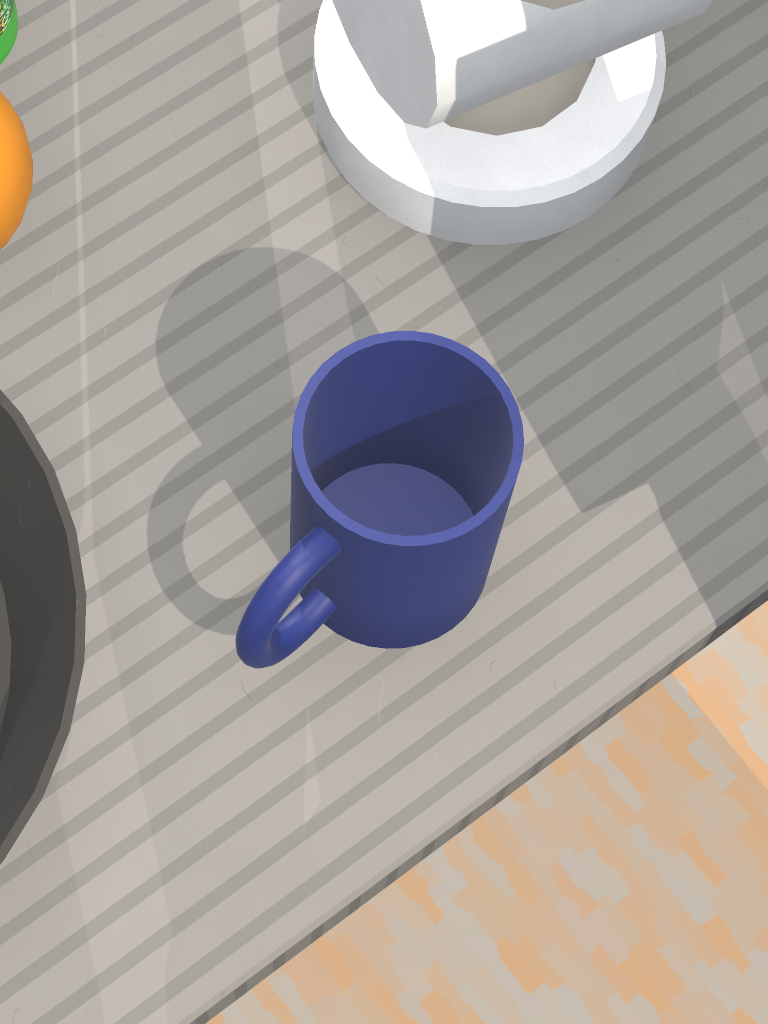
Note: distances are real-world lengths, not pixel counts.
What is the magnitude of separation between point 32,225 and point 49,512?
0.127m

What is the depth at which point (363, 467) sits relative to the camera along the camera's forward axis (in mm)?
691

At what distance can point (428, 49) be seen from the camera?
614 mm

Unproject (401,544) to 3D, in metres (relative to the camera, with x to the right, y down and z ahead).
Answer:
(0.005, 0.009, 0.580)

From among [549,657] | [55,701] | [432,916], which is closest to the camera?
[55,701]

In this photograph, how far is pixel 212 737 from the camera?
0.661m

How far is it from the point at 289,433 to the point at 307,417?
0.323ft

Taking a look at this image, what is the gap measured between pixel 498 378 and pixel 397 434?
0.251 feet

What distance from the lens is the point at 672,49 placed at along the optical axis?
75.6cm

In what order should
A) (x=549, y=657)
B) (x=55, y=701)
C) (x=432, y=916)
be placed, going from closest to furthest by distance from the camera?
(x=55, y=701) → (x=549, y=657) → (x=432, y=916)

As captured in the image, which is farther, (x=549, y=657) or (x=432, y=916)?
(x=432, y=916)

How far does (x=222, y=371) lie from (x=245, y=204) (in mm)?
63

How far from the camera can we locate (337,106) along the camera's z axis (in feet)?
2.307

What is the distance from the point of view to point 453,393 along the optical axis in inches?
24.67

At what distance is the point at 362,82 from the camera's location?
0.705 m

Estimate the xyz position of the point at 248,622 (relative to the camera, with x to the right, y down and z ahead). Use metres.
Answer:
(-0.038, 0.031, 0.598)

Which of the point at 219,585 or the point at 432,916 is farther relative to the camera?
the point at 432,916

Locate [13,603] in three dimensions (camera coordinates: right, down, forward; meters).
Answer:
(-0.117, 0.029, 0.664)

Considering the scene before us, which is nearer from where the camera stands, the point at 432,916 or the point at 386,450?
the point at 386,450

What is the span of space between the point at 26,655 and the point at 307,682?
8.9cm

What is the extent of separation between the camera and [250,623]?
0.597 m

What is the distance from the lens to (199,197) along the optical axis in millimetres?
726

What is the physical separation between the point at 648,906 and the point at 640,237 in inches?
28.26
